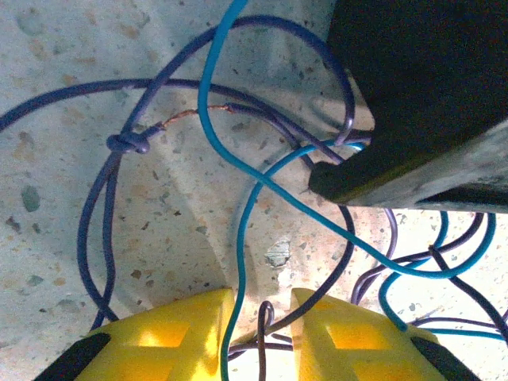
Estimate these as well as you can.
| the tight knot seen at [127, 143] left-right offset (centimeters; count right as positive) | -3 |
